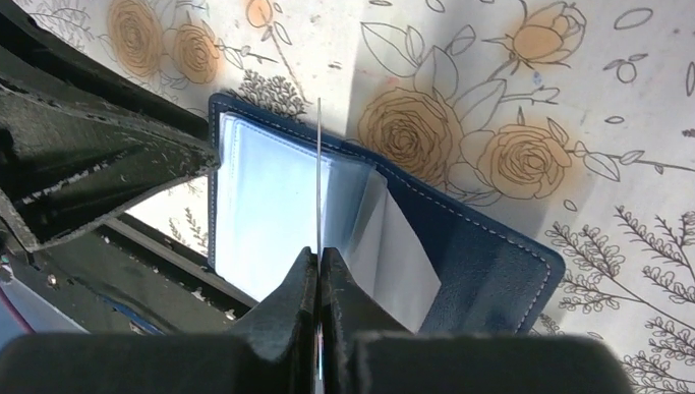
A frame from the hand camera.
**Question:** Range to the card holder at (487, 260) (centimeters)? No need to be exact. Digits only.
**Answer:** 16

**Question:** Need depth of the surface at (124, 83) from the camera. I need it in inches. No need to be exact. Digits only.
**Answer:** 7

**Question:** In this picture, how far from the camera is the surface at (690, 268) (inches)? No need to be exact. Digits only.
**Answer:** 5

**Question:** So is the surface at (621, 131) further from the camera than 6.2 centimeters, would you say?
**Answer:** yes

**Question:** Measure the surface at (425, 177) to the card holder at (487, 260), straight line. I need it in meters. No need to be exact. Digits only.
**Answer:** 0.04

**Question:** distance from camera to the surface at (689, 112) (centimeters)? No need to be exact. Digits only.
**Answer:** 12

